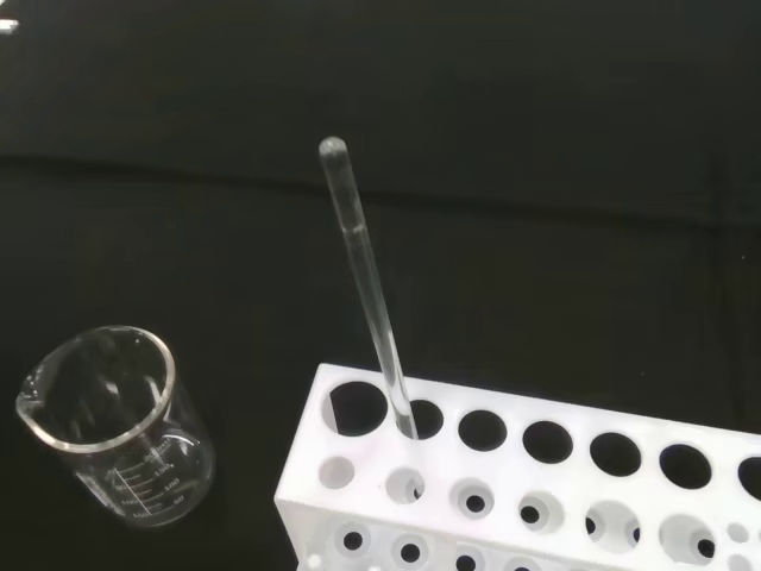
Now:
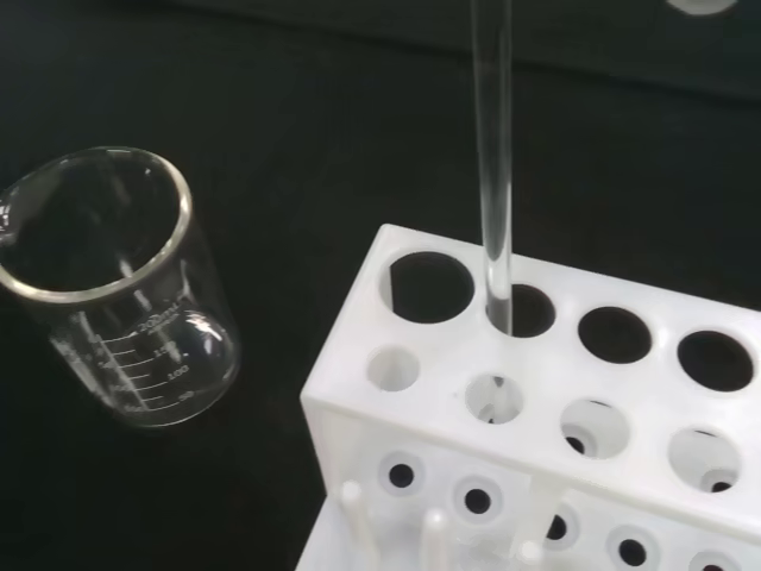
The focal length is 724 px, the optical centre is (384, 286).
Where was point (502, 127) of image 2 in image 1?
[387, 326]
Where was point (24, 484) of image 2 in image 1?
out of view
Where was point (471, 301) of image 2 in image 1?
[385, 417]
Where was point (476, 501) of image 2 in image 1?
[409, 553]
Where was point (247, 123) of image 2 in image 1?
[199, 261]
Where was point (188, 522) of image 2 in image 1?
out of view
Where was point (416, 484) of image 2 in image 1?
[364, 546]
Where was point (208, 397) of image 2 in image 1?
[195, 499]
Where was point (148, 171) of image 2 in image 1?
[137, 341]
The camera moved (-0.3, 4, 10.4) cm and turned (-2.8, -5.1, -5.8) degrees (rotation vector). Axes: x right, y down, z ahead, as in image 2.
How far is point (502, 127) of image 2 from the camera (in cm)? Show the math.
Same point in image 1: (387, 326)
Lens distortion: small
Without the rotation = (387, 326) rotated by (2.8, 5.1, 5.8) degrees = (449, 294)
Parallax in y = 294 - 127 = 167 px
Pixels from centre = 294 - 286 = 8 px
Depth = (focal length * move down - pixels from centre * move ahead) / parallax = (724 * 4 - 8 * 10.4) / 167 = (2896 - 83.2) / 167 = 2812.8 / 167 = 16.8 cm
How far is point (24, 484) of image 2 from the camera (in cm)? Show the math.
Same point in image 1: out of view, so can't triangulate
Estimated depth: about 29.3 cm
